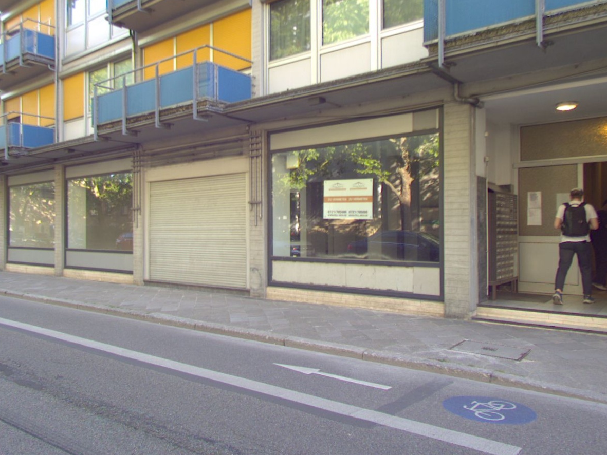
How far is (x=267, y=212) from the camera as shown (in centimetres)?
1041

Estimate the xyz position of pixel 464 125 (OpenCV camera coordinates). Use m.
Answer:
(2.42, -1.51, 8.14)

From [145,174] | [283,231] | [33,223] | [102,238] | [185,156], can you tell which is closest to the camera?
[283,231]

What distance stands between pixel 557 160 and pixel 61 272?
13.2 meters

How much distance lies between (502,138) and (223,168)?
557 cm

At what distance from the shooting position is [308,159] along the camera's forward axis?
38.0 feet

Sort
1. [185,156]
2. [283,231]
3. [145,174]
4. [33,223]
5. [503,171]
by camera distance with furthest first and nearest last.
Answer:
[33,223] → [145,174] → [185,156] → [283,231] → [503,171]

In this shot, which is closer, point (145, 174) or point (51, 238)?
point (145, 174)

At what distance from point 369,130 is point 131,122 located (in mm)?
5139

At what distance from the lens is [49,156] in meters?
14.2

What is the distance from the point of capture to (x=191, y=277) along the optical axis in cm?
1178

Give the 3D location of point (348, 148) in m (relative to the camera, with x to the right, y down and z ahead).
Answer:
(0.84, -1.49, 10.11)

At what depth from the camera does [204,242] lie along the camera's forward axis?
11.5 metres

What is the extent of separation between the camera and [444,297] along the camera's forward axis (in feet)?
27.7

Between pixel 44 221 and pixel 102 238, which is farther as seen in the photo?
pixel 102 238

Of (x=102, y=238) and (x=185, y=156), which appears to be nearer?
(x=185, y=156)

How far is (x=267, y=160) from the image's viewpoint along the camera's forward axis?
10406 mm

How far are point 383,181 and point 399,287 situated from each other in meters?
6.32

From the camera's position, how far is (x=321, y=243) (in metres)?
19.6

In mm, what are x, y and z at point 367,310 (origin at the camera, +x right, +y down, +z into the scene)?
(1084, 1398, 9070)

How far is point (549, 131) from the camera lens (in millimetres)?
9834

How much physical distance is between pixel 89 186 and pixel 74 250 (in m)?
3.14

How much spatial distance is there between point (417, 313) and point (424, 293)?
34cm
